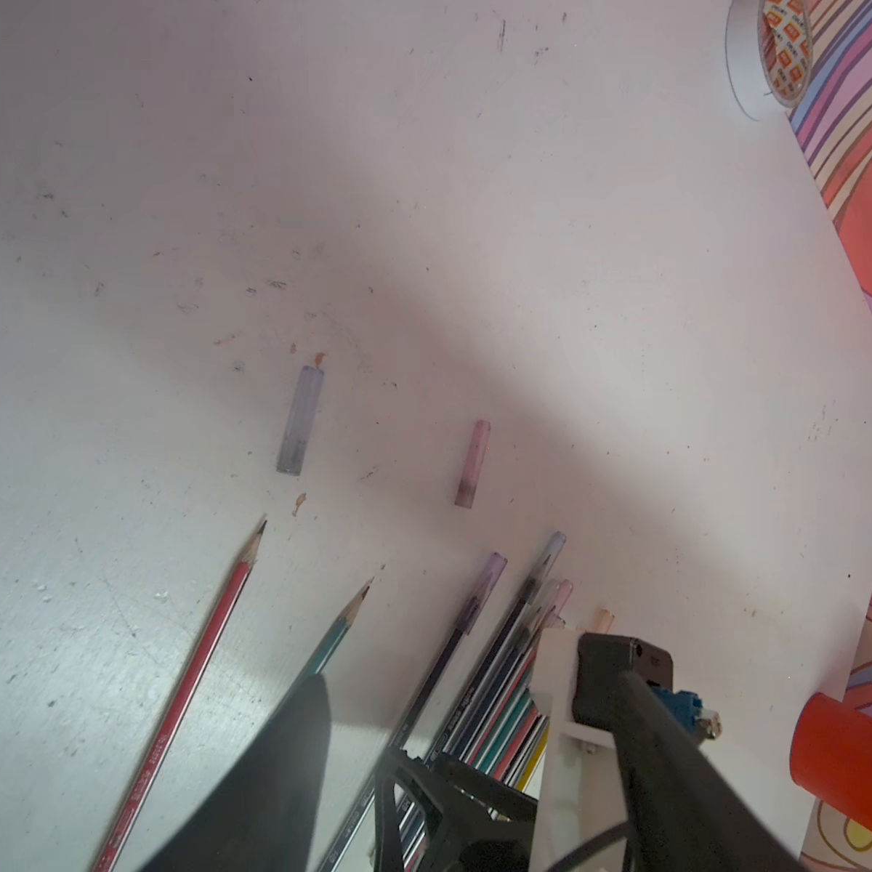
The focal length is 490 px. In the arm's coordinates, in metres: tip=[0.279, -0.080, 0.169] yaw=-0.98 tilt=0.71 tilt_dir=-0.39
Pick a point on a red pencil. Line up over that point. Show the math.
Red pencil: pixel (207, 643)
Where the gripper would land: (270, 519)
Error right in the picture ≈ -0.028 m
Error up in the picture ≈ -0.044 m
Picture right, in the arm's axes = (cos(yaw), sin(yaw)) = (cos(-0.98), sin(-0.98)) = (0.557, -0.830)
Picture up, in the arm's axes = (-sin(yaw), cos(yaw)) = (0.830, 0.557)
Move = error right × picture right + error up × picture up = -0.028 × (0.557, -0.830) + (-0.044) × (0.830, 0.557) = (-0.052, -0.001) m
New position = tip + move = (0.279, -0.080) + (-0.052, -0.001) = (0.227, -0.081) m
Distance to move = √((-0.052)² + (-0.001)²) = 0.052 m
Lined up already (within 0.02 m)? 0.052 ≥ 0.02, so no
